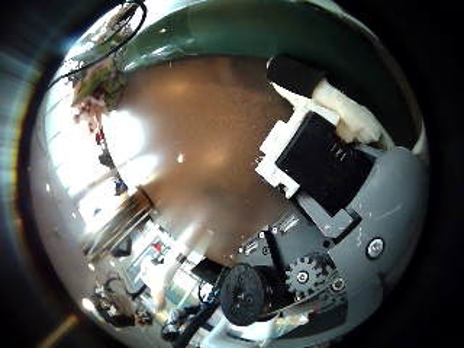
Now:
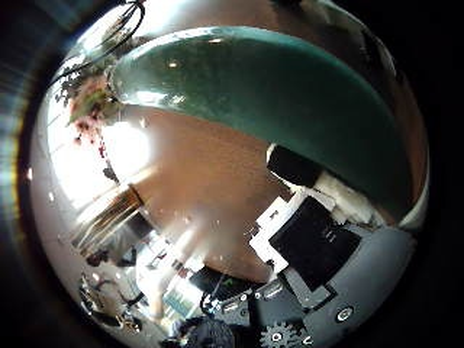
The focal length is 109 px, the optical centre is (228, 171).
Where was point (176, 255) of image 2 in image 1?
[180, 249]
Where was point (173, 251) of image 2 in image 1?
[177, 244]
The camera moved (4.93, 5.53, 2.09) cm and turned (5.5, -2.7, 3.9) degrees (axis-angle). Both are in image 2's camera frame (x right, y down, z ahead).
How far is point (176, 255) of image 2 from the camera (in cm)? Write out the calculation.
Match in image 1: (180, 249)
Lens distortion: too large to triangulate
Depth ≈ 38.9 cm
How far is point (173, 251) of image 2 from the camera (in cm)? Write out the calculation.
Match in image 1: (177, 244)
Lens distortion: too large to triangulate
Depth ≈ 40.6 cm
